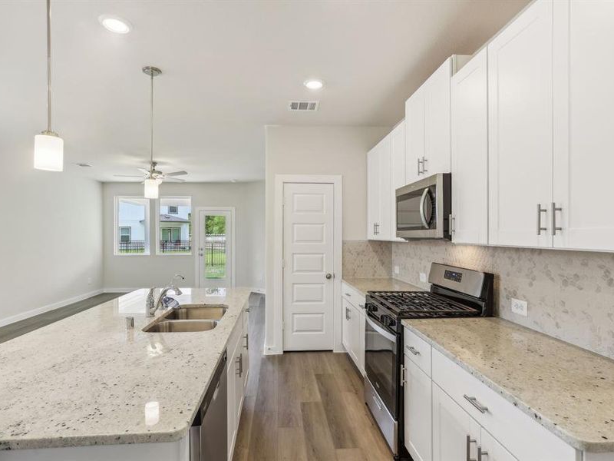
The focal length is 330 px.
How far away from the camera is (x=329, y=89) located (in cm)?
300

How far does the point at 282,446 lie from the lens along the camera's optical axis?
7.44 ft

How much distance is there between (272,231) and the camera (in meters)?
3.97

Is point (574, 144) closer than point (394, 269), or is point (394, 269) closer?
point (574, 144)

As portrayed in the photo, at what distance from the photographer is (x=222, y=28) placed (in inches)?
81.8

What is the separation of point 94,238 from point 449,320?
8002 millimetres

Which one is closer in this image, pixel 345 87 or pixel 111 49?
pixel 111 49

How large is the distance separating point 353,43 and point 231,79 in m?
1.07

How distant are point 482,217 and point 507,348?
0.66m

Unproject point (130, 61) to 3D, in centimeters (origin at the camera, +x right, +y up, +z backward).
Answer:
(-133, 127, -245)

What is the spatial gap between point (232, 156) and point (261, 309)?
3.05m

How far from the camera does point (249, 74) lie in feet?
8.82

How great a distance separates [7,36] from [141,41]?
2.75 feet

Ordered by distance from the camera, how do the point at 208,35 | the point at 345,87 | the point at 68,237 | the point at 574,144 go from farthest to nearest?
1. the point at 68,237
2. the point at 345,87
3. the point at 208,35
4. the point at 574,144

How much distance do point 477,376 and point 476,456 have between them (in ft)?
1.14

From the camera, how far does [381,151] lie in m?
3.49

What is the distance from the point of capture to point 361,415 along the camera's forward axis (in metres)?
2.67

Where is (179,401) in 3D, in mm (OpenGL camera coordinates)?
(-414, -555, -1062)

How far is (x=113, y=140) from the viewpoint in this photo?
4.53 meters

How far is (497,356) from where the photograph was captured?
1.46 m

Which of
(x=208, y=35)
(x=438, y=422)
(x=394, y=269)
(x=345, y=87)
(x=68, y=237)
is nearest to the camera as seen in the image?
(x=438, y=422)

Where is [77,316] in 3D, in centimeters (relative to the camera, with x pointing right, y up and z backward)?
(-149, -56, -211)

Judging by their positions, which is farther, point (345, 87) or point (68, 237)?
point (68, 237)
